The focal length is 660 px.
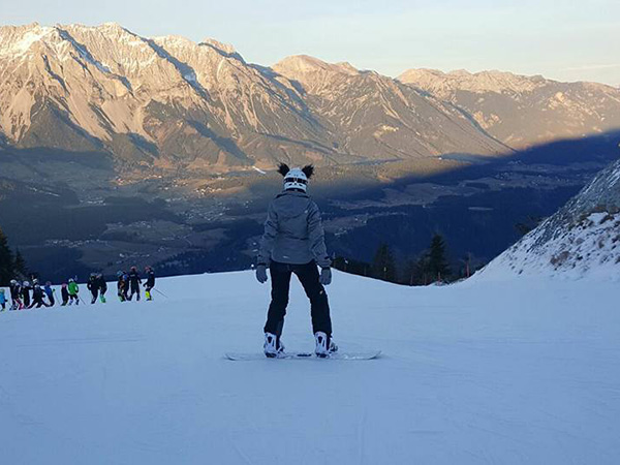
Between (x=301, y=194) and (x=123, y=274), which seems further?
(x=123, y=274)

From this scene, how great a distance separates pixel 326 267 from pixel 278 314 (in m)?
0.87

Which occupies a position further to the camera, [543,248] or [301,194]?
[543,248]

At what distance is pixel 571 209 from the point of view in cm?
2281

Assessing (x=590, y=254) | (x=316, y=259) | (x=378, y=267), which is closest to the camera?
(x=316, y=259)

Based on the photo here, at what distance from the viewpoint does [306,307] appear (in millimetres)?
14898

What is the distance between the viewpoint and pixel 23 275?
6663 cm

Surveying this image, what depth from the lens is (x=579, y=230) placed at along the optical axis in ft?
66.2

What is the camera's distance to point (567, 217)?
22.3m

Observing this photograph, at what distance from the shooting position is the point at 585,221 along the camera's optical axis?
2046cm

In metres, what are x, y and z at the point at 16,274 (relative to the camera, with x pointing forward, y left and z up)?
(60.65, 26.91, -3.83)

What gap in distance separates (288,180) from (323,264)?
3.47 ft

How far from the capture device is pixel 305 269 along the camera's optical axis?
24.9 feet

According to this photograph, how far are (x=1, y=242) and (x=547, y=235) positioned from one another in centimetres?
5146

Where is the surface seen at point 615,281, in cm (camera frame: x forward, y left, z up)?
(1543, -707, -114)

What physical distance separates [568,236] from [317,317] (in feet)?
48.8

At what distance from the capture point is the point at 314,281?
25.1 feet

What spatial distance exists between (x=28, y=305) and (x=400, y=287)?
14.3 meters

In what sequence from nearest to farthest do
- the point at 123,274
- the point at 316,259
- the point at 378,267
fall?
the point at 316,259 < the point at 123,274 < the point at 378,267

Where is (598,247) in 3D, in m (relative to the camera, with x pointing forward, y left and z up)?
(18.38, -7.97, -0.41)

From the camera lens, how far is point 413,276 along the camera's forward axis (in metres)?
70.7

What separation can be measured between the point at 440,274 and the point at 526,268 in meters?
37.3

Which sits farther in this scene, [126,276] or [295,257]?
[126,276]
